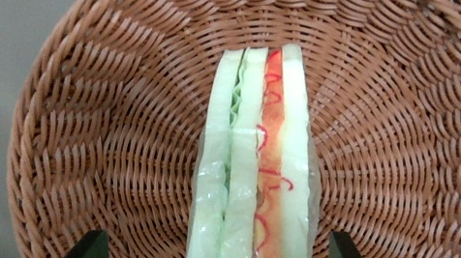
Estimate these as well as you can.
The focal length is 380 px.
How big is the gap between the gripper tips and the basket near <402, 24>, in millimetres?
My estimate: 151 millimetres.
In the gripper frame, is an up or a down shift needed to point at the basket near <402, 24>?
You'd move up.
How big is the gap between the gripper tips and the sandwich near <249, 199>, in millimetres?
My estimate: 22 millimetres.
